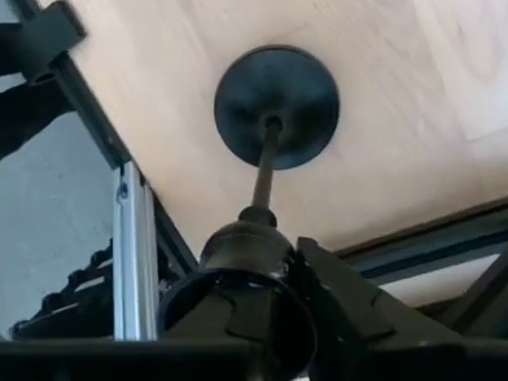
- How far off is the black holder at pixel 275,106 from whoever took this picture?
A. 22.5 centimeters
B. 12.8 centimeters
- A
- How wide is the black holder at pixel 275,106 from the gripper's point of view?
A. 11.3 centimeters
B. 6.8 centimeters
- B
